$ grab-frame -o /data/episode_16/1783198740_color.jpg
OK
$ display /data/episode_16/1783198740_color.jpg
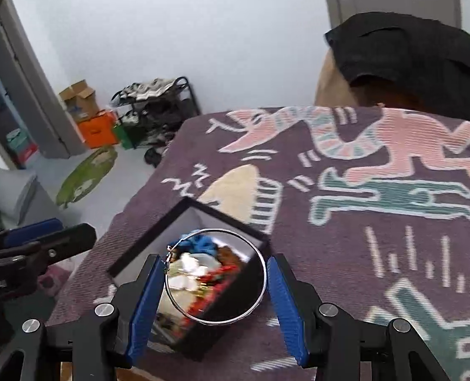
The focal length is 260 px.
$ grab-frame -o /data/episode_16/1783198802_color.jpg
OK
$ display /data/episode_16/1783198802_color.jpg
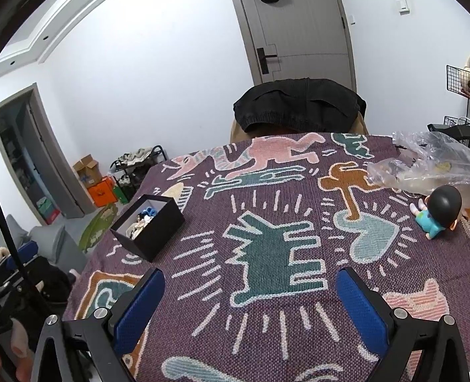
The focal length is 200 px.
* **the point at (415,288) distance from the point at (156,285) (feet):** 0.9
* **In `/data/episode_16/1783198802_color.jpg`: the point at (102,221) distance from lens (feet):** 6.9
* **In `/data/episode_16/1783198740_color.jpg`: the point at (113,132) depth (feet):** 7.2
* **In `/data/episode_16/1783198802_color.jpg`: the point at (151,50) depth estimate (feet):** 4.7
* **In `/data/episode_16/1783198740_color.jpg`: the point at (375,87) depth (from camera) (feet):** 1.6
